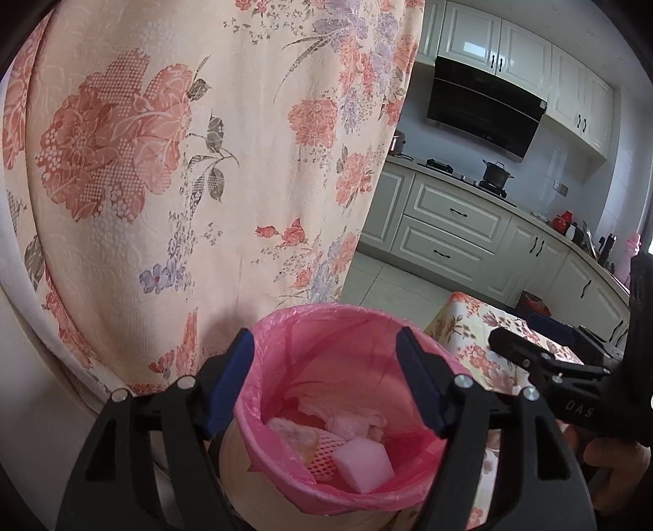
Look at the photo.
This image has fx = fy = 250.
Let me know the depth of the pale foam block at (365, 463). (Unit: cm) Somewhere near 24.0 centimeters.
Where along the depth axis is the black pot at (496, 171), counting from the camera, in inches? Its depth is about 57.4 inches.
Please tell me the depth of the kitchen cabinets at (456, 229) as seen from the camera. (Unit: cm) 156.7 centimeters from the camera.
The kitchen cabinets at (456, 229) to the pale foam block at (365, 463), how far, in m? About 1.667 meters apart.
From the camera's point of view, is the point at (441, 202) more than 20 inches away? yes
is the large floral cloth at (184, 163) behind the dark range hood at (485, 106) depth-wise no
